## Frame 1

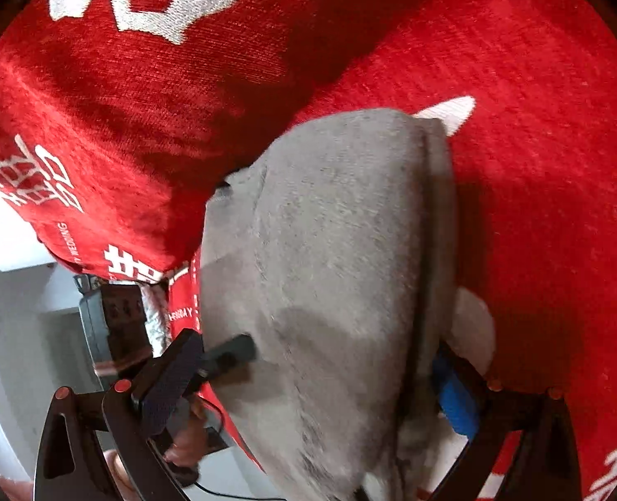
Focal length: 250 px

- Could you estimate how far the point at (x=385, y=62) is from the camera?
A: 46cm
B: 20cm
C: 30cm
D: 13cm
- D
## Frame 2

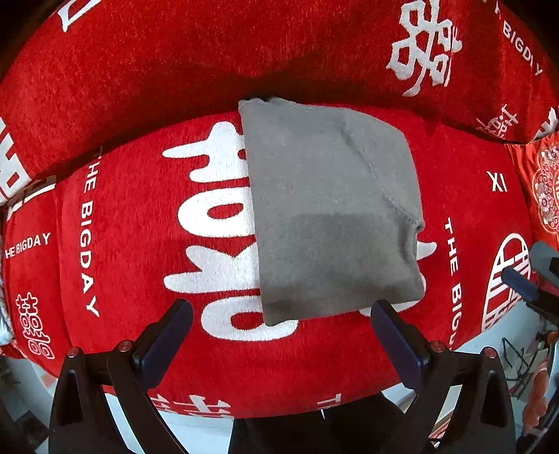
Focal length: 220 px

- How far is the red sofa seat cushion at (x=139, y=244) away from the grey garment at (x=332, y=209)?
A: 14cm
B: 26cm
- B
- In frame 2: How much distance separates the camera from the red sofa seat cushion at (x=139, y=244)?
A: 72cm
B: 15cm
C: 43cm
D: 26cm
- D
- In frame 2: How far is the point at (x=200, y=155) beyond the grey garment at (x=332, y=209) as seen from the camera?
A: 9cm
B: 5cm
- B
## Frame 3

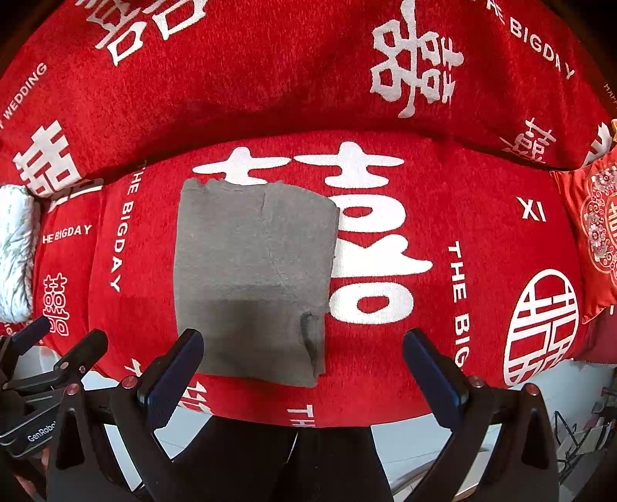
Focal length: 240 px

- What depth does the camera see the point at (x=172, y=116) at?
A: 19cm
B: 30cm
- B
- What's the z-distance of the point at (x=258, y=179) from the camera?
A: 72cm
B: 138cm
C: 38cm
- C
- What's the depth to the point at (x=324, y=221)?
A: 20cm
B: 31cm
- B
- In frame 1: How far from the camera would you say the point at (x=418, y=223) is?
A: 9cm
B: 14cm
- A
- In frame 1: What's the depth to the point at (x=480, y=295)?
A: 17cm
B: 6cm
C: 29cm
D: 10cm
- D
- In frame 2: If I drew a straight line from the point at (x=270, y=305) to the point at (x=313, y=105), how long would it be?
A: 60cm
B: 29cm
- B
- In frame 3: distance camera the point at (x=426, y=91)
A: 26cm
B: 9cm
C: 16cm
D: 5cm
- A
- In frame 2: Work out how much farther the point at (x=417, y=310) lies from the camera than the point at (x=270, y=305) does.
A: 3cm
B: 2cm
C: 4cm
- C
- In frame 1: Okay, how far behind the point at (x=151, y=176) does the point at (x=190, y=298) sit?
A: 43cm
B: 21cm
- A
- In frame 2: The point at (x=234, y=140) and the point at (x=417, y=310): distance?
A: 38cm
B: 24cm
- A
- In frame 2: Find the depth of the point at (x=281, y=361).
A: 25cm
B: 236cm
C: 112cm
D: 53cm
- A
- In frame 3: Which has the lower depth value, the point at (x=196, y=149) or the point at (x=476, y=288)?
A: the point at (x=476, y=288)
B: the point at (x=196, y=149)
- A
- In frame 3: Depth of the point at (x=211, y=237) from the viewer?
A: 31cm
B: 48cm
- A
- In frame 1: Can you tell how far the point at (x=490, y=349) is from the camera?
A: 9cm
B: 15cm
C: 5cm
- A
